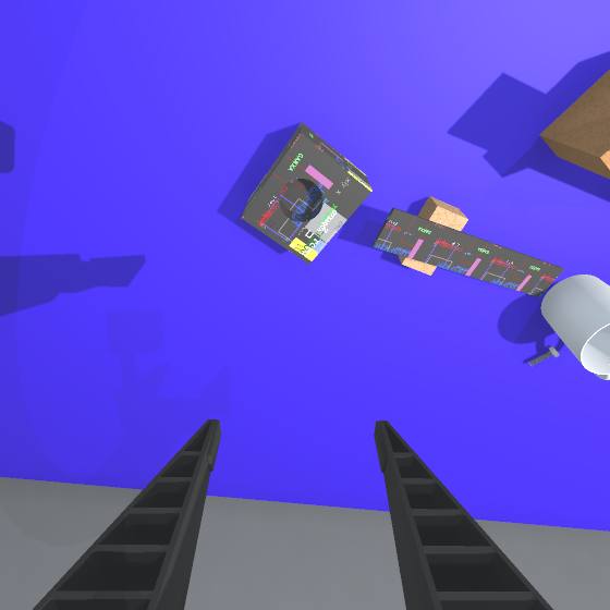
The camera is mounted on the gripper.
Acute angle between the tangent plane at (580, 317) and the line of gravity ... 1 degree
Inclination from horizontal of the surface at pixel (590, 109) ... 90 degrees
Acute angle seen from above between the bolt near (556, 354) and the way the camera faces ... 47 degrees
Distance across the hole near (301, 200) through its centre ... 4.3 centimetres
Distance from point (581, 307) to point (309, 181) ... 33.8 centimetres
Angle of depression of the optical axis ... 57 degrees
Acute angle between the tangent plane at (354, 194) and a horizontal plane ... 0 degrees
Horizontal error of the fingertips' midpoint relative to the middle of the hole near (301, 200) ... 0.6 centimetres
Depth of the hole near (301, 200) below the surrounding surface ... 2.3 centimetres
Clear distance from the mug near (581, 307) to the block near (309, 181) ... 28.1 centimetres
